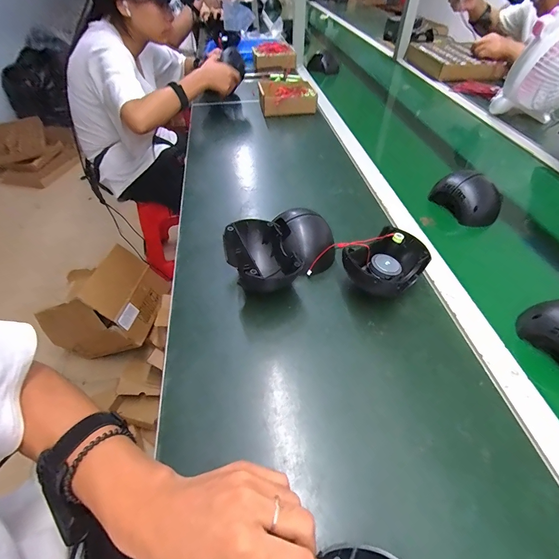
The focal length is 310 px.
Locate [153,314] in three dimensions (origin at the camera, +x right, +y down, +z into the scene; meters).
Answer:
(-0.449, 0.123, 1.115)

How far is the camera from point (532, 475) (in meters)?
0.309

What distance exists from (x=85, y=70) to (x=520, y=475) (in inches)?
51.40

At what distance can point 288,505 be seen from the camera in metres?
0.229

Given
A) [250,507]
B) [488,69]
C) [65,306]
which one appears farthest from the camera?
[488,69]

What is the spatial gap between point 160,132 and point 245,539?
131.3 cm

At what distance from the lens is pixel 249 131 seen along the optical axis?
34.97 inches

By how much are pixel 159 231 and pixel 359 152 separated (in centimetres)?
92.1

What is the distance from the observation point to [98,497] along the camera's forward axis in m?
0.253

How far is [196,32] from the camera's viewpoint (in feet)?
5.481

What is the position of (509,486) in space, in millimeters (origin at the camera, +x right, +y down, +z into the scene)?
(221, 199, 301)

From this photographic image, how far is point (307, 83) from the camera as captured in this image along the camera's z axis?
98.3cm

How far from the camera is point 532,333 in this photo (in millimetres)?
409

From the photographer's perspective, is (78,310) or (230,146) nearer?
(230,146)

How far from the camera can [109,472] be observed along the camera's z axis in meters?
0.265

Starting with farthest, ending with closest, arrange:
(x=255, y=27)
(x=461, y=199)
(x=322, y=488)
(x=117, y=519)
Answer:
(x=255, y=27), (x=461, y=199), (x=322, y=488), (x=117, y=519)

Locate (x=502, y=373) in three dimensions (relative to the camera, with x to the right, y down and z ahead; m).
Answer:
(0.274, 0.116, 0.385)

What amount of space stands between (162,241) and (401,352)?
123.9cm

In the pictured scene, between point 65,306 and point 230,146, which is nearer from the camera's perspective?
point 230,146

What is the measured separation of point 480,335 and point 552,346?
0.075 metres

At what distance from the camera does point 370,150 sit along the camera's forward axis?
156.7 cm

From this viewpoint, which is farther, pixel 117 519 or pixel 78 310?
pixel 78 310

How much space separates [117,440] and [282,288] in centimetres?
26.6
